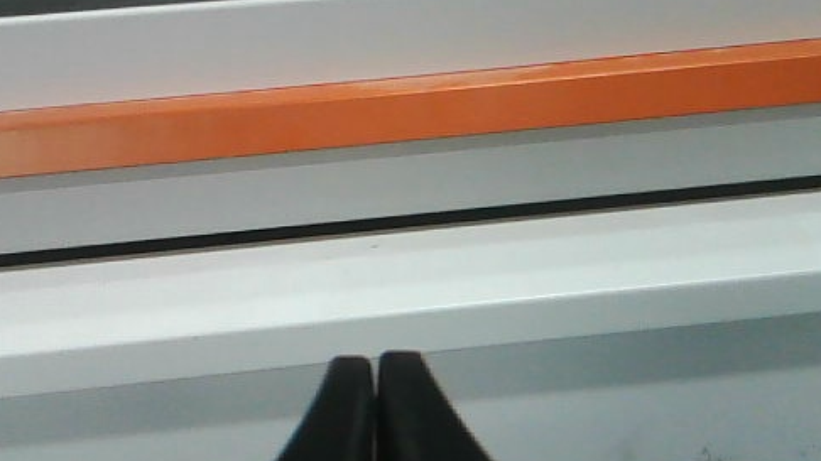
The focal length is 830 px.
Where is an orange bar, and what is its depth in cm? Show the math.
Position in the image: (669, 85)
Endpoints: (391, 80), (396, 141)
Size in the image = √((396 - 391)² + (141 - 80)²) = 61 px
Actual size ≈ 2.5 cm
Depth = focal length × actual size / size in the image = 830 × 2.5 / 61 = 34.0 cm
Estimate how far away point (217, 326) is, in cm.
31.6
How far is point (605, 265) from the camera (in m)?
0.33
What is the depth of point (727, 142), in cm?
36.0
